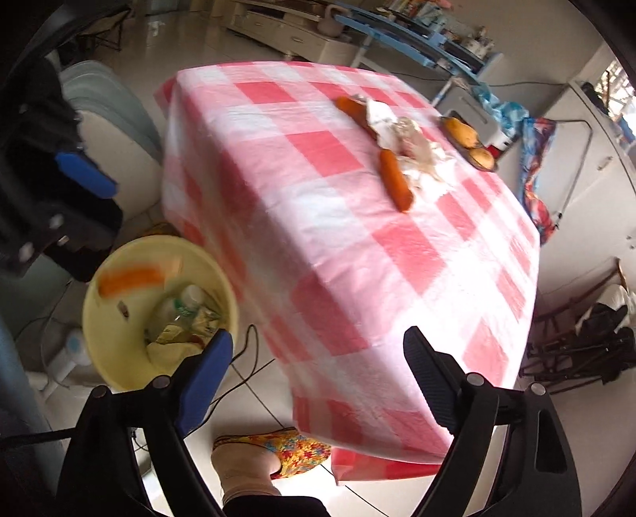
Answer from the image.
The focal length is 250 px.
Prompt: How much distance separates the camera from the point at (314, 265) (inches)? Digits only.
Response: 5.3

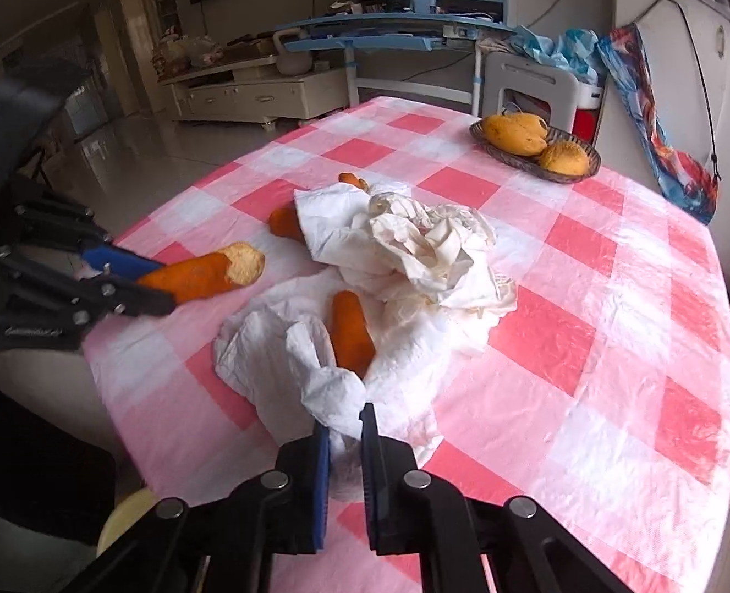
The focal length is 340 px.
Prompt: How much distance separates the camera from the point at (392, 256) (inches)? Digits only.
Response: 5.8

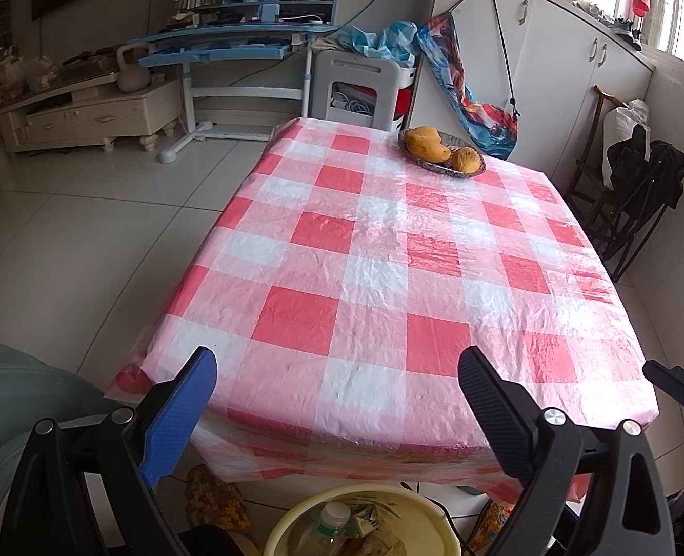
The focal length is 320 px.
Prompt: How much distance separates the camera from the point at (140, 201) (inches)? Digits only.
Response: 39.2

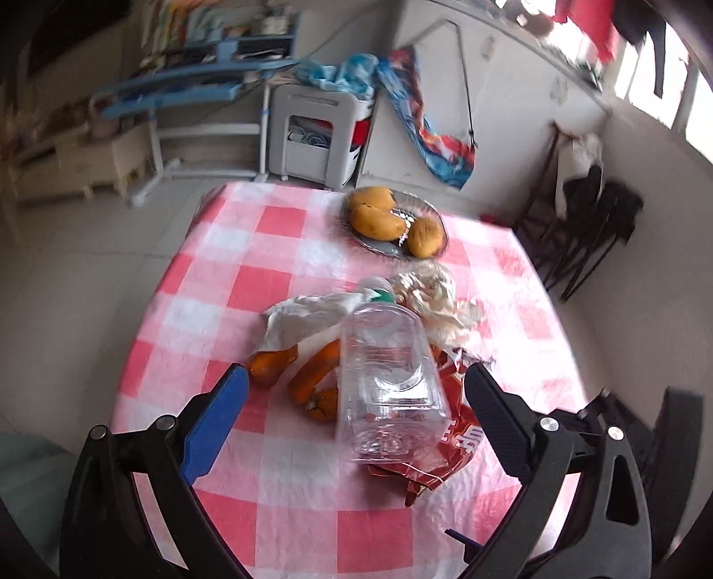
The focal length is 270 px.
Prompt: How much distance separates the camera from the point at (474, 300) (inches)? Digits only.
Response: 11.4

